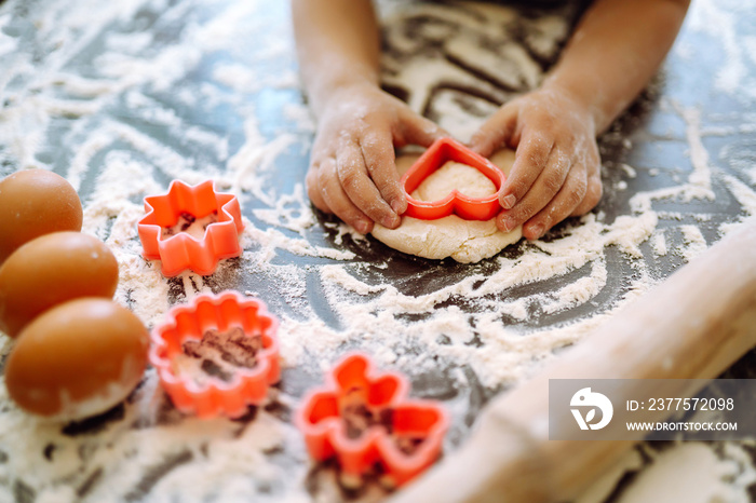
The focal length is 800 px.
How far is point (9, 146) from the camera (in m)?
0.450
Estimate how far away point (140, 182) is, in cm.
43.3
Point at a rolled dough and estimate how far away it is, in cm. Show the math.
Position in the image: (450, 226)
Edges: (387, 245), (511, 167)
Span in pixels = √((511 − 387)² + (245 − 167)²) = 146 px
Real span ≈ 7.1 cm
Depth = focal length × real span / span in pixels = 800 × 7.1 / 146 = 38.9 cm
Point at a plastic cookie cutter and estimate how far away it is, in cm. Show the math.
Position in the image: (372, 423)
Edges: (306, 398), (440, 448)
Span in pixels = √((440 − 306)² + (448 − 398)²) = 143 px
Real span ≈ 5.7 cm
Depth = focal length × real span / span in pixels = 800 × 5.7 / 143 = 31.9 cm
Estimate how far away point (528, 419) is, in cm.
29.5
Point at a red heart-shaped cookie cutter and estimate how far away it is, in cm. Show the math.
Position in the image: (455, 196)
Edges: (403, 176), (499, 192)
Span in pixels = √((499 − 403)² + (192 − 176)²) = 97 px
Real span ≈ 4.8 cm
Depth = focal length × real span / span in pixels = 800 × 4.8 / 97 = 39.6 cm
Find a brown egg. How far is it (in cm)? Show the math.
Position in the image: (77, 359)
Edges: (9, 392), (145, 328)
Span in pixels = √((145 − 9)² + (392 − 328)²) = 150 px
Real span ≈ 5.8 cm
Depth = focal length × real span / span in pixels = 800 × 5.8 / 150 = 30.9 cm
